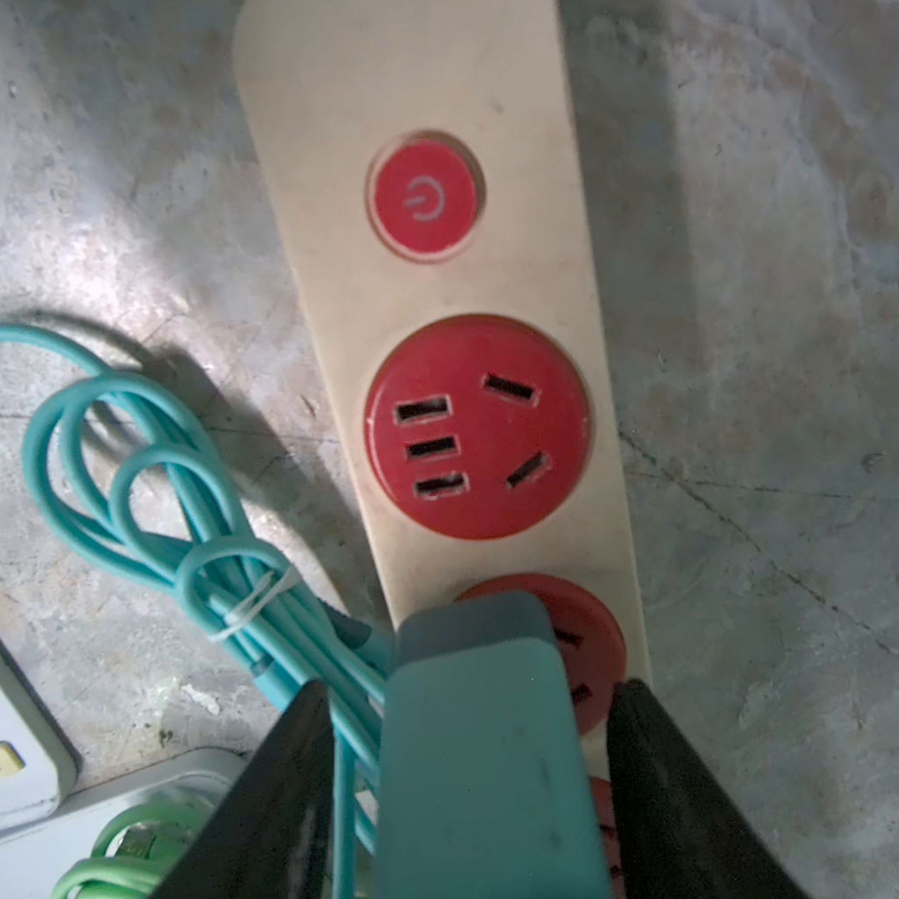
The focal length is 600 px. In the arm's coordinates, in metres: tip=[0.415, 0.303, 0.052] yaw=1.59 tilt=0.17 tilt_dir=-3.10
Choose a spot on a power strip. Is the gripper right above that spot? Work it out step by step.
Power strip: at (399, 47)
Spot straight below the gripper: (462, 549)
Offset right in the picture ~ -0.009 m
Offset up in the picture ~ 0.093 m
Picture right, in the arm's axes = (cos(yaw), sin(yaw)) = (cos(1.59), sin(1.59)) = (-0.019, 1.000)
Picture up, in the arm's axes = (-sin(yaw), cos(yaw)) = (-1.000, -0.019)
Move = offset right * picture right + offset up * picture up = -0.009 * (-0.019, 1.000) + 0.093 * (-1.000, -0.019) = (-0.093, -0.011) m
Goal = tip + move = (0.415, 0.303) + (-0.093, -0.011) = (0.322, 0.292) m
Distance to move = sqrt((-0.093)**2 + (-0.011)**2) = 0.094 m
Lined up (within 0.02 m)? 0.094 >= 0.02, so no
